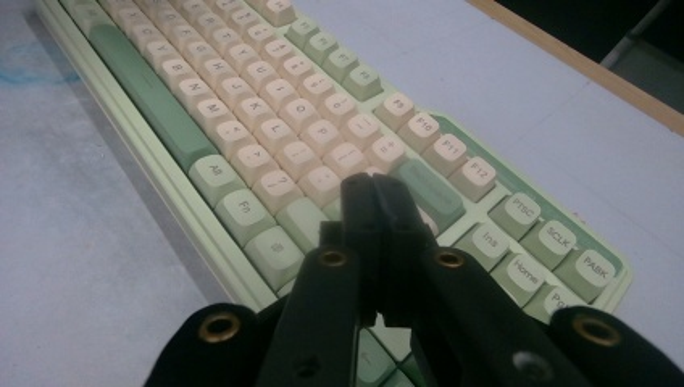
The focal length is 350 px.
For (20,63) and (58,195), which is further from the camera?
(20,63)

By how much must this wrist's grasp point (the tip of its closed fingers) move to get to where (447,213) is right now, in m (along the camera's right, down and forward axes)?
(0.040, 0.003, 0.048)

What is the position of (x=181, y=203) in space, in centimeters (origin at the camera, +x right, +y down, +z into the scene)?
(-7.0, 0.5, 15.4)

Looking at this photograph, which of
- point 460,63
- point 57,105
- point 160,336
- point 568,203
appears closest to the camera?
point 160,336

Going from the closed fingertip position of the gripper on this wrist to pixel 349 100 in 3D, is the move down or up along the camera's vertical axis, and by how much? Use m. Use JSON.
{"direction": "up", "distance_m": 0.057}

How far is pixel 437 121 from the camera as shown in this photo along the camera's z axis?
8.03 inches

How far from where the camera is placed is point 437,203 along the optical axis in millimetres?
162

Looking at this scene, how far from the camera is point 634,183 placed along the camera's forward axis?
258 mm

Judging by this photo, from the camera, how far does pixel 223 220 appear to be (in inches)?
5.89

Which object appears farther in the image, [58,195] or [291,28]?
[291,28]

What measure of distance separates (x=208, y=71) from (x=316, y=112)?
65mm

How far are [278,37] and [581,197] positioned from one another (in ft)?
0.76

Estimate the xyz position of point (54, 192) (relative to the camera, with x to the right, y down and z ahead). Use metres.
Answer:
(-0.136, 0.000, 0.165)

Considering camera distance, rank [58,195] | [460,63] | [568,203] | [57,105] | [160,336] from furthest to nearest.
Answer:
[460,63], [568,203], [57,105], [58,195], [160,336]

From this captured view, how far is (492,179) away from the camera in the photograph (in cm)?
17.2

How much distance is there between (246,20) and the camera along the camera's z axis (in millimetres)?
221

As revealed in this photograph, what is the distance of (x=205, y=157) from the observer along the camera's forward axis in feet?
0.52

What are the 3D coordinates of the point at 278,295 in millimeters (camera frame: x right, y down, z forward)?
(-25, 40, 138)

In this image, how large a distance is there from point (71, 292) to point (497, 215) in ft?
0.62

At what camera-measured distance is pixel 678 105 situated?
1.25 metres

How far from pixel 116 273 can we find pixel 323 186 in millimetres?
96

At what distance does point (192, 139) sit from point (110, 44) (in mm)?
88

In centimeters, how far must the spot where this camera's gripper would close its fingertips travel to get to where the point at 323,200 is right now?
4.9

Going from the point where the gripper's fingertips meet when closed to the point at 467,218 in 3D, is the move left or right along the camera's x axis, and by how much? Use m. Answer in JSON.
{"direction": "right", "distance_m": 0.052}

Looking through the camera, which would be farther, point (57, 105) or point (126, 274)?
point (57, 105)

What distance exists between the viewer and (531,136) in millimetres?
267

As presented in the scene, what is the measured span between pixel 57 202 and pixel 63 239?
2.1 cm
